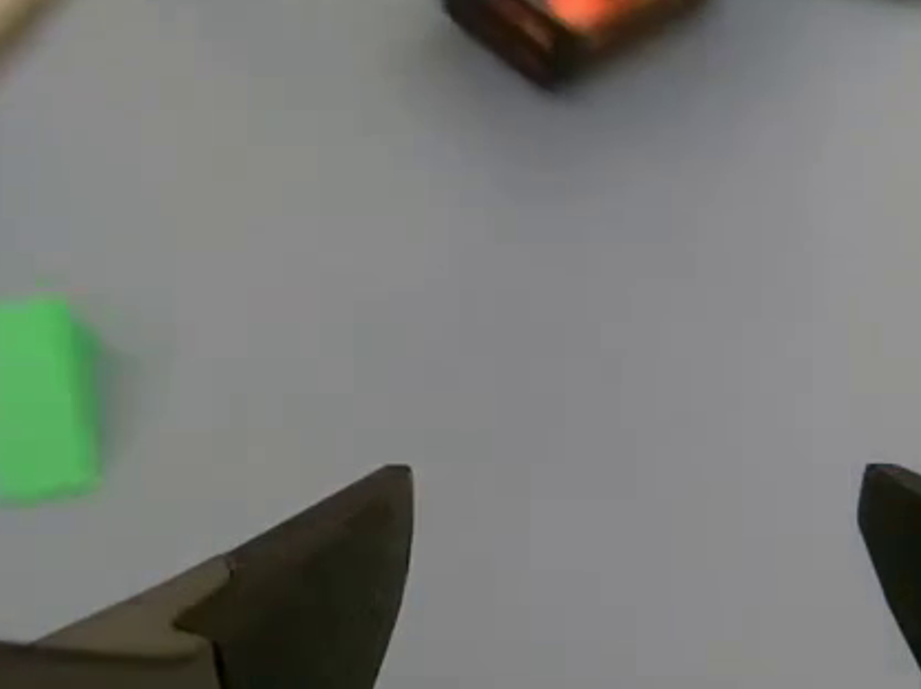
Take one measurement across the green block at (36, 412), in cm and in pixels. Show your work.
Physical span ≈ 6.4 cm
Edge pixels: (20, 300), (49, 494)
Span in pixels = √((49 − 20)² + (494 − 300)²) = 196 px
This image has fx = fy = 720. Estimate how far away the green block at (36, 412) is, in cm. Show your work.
Depth = focal length × physical span ÷ span in pixels = 720 × 6.4 ÷ 196 = 23.5 cm
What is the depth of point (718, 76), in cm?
36.6
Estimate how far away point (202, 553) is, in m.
0.220
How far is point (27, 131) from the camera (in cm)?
29.5
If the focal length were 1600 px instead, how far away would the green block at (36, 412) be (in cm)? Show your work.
Depth = focal length × physical span ÷ span in pixels = 1600 × 6.4 ÷ 196 = 52.2 cm
